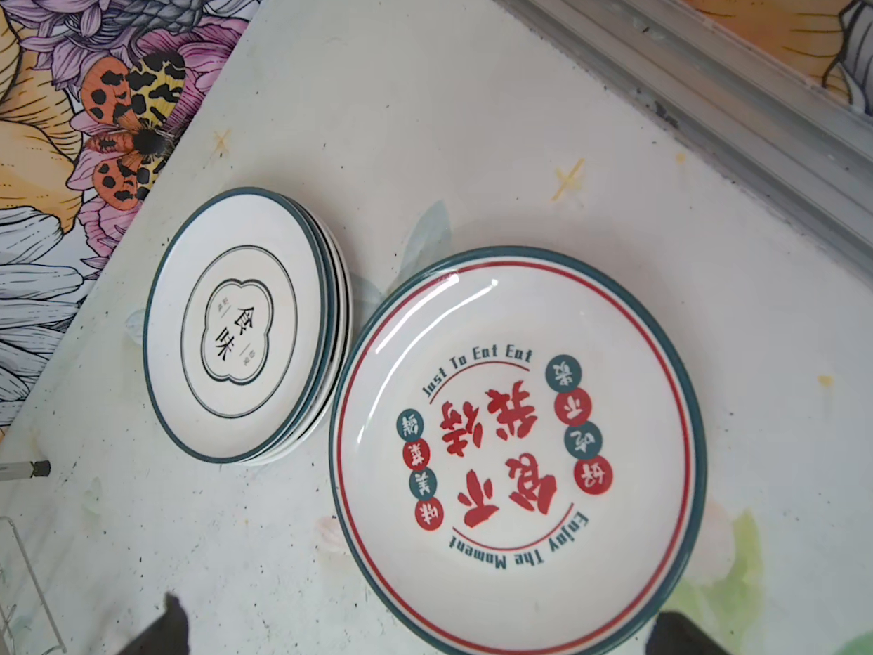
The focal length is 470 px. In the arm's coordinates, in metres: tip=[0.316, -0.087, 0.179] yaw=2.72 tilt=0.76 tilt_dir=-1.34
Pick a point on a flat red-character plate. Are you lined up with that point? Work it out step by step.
Flat red-character plate: pixel (517, 455)
Going straight down, the gripper lands at: (577, 513)
Gap right in the image ≈ -0.030 m
Gap up in the image ≈ 0.025 m
Image right, in the arm's axes = (cos(yaw), sin(yaw)) = (cos(2.72), sin(2.72)) = (-0.912, 0.409)
Image up, in the arm's axes = (-sin(yaw), cos(yaw)) = (-0.409, -0.912)
Move = gap right × image right + gap up × image up = -0.030 × (-0.912, 0.409) + 0.025 × (-0.409, -0.912) = (0.017, -0.035) m
Goal = tip + move = (0.316, -0.087) + (0.017, -0.035) = (0.333, -0.122) m
Length of the move = √(0.017² + (-0.035)²) = 0.039 m
Lined up (within 0.02 m)? 0.039 ≥ 0.02, so no
